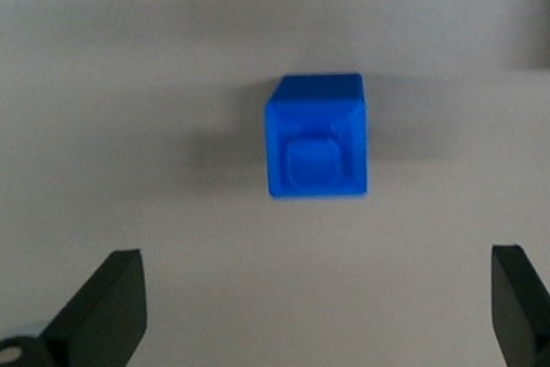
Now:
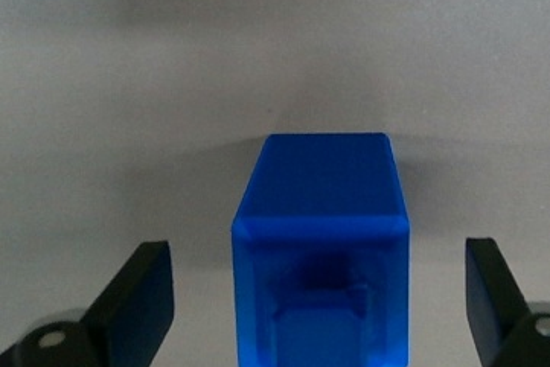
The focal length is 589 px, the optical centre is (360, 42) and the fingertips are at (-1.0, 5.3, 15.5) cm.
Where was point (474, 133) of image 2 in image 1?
[418, 73]
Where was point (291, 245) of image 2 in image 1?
[298, 116]
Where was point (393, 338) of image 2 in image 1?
[357, 171]
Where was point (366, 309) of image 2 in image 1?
[340, 144]
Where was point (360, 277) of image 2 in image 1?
[337, 130]
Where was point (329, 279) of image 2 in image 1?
[320, 132]
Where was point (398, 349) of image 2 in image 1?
[360, 178]
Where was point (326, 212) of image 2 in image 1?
[318, 98]
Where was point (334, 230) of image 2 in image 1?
[322, 105]
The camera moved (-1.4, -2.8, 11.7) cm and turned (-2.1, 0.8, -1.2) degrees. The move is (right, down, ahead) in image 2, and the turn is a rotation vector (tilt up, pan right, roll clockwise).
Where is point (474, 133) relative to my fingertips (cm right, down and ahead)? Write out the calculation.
Same point in image 1: (418, 73)
Lens distortion: small
Corrected for the turn = (418, 73) rotated by (2.1, -0.8, 1.2) degrees = (409, 52)
Parallax in y = 52 − 133 = -81 px
Pixels from centre = 52 − 42 = 10 px
Depth = (focal length × move down − pixels from centre × move ahead) ÷ parallax = (589 × (-2.8) − 10 × 11.7) ÷ (-81) = (-1649.2 − 117) ÷ (-81) = -1766.2 ÷ (-81) = 21.8 cm
Right of the camera = (x − centre x) × depth ÷ focal length = (474 − 360) × 21.8 ÷ 589 = 4.2 cm
Down from the camera = (y − centre y) × depth ÷ focal length = (133 − 42) × 21.8 ÷ 589 = 3.4 cm
Offset = (right, down, depth) − fingertips = (4.2, 3.4, 21.8) − (-1.0, 5.3, 15.5) = (5.2, -1.9, 6.3) cm
Would the fingertips close on that exact spot? no
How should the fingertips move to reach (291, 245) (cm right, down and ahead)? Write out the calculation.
Same point in image 1: (298, 116)
Lens distortion: small
Corrected for the turn = (298, 116) rotated by (2.1, -0.8, 1.2) degrees = (289, 93)
Parallax in y = 93 − 245 = -152 px
Pixels from centre = 93 − 42 = 51 px
Depth = (focal length × move down − pixels from centre × move ahead) ÷ parallax = (589 × (-2.8) − 51 × 11.7) ÷ (-152) = (-1649.2 − 596.7) ÷ (-152) = -2245.9 ÷ (-152) = 14.8 cm
Right of the camera = (x − centre x) × depth ÷ focal length = (291 − 360) × 14.8 ÷ 589 = -1.7 cm
Down from the camera = (y − centre y) × depth ÷ focal length = (245 − 42) × 14.8 ÷ 589 = 5.1 cm
Offset = (right, down, depth) − fingertips = (-1.7, 5.1, 14.8) − (-1.0, 5.3, 15.5) = (-0.7, -0.2, -0.7) cm
Would the fingertips close on that exact spot? yes
